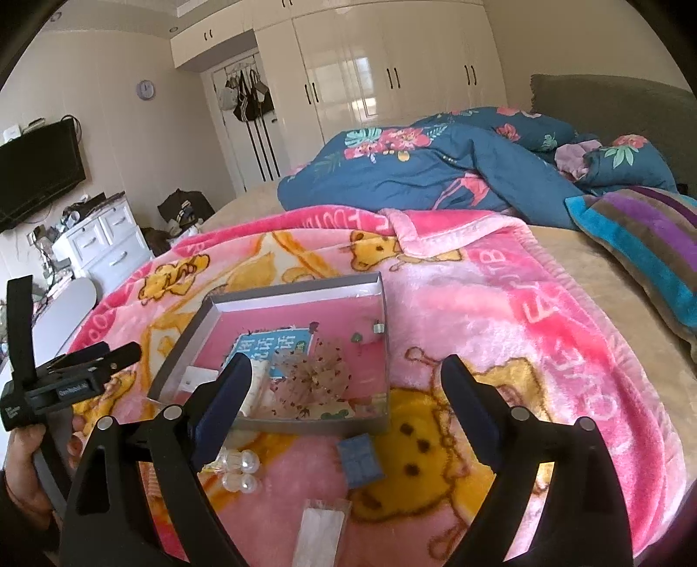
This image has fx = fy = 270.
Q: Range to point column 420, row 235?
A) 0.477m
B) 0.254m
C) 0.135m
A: A)
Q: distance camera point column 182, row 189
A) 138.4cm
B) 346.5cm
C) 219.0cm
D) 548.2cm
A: C)
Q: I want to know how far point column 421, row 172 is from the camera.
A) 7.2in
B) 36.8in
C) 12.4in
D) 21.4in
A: D)
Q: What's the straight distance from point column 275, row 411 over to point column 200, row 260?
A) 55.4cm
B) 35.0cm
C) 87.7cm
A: A)
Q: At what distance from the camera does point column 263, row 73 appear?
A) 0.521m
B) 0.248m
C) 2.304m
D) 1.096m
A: C)
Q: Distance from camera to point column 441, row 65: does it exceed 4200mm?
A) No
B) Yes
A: A)
